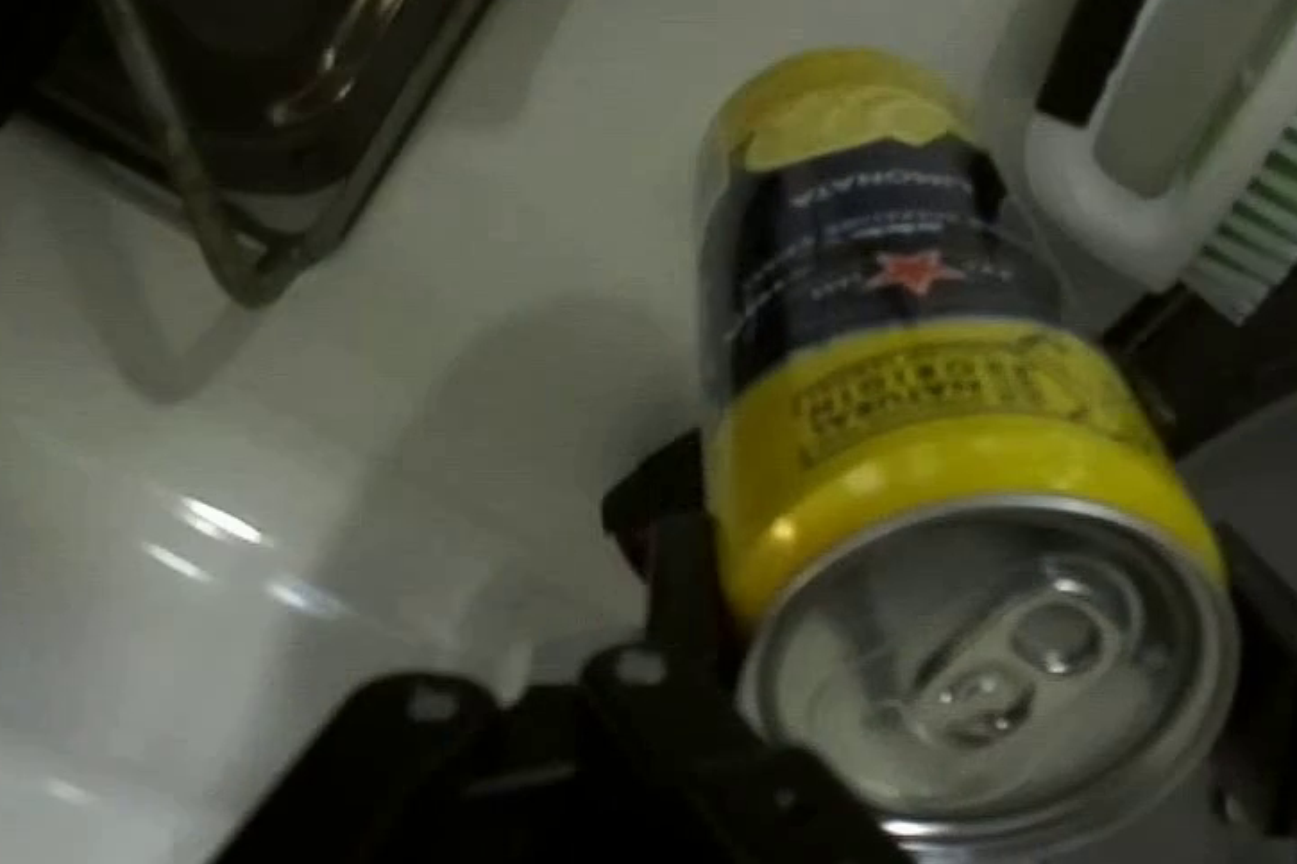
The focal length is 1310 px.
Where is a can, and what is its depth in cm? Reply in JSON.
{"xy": [970, 557], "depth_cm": 13.6}
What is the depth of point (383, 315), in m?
0.335
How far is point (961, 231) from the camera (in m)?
0.171
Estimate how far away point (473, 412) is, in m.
0.351
